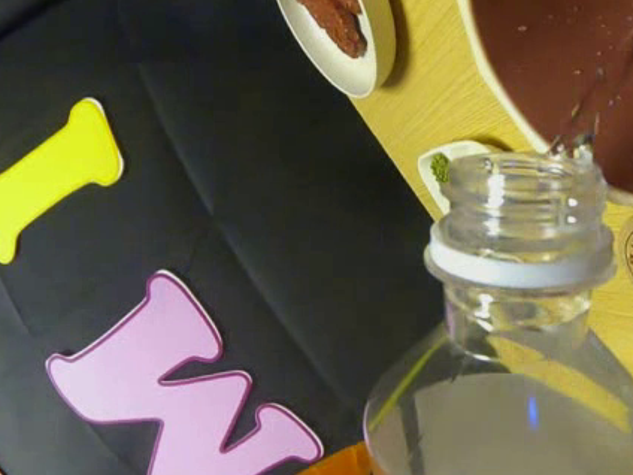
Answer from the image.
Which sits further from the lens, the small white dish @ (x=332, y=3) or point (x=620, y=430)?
small white dish @ (x=332, y=3)
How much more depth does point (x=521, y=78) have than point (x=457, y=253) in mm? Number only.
27
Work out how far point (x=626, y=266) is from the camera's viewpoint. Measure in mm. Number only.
296
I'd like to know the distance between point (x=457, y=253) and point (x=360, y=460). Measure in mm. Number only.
85
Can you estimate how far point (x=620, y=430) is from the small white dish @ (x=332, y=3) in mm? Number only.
421
